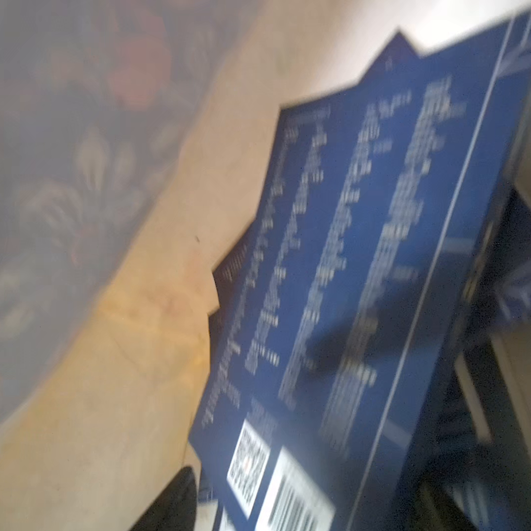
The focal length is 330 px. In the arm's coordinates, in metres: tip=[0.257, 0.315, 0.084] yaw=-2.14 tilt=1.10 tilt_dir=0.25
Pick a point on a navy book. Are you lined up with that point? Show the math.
Navy book: pixel (344, 309)
Going straight down, the gripper lands at: (317, 479)
Offset right in the picture ~ 0.004 m
Offset up in the picture ~ 0.046 m
Picture right, in the arm's axes = (cos(yaw), sin(yaw)) = (cos(-2.14), sin(-2.14)) = (-0.539, -0.842)
Picture up, in the arm's axes = (-sin(yaw), cos(yaw)) = (0.842, -0.539)
Move = offset right * picture right + offset up * picture up = 0.004 * (-0.539, -0.842) + 0.046 * (0.842, -0.539) = (0.037, -0.028) m
Target = tip + move = (0.257, 0.315) + (0.037, -0.028) = (0.294, 0.287) m
Distance to move = sqrt(0.037**2 + (-0.028)**2) = 0.046 m
Lined up (within 0.02 m)? 0.046 >= 0.02, so no
